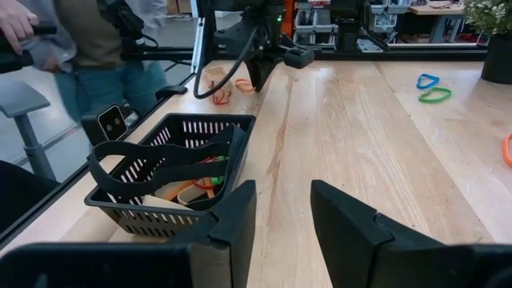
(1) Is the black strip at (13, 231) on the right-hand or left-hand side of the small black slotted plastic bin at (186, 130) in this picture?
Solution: left
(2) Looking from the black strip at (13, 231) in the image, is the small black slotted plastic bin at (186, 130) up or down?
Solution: up
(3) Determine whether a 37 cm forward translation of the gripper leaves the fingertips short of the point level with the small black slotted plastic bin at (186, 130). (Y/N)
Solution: N
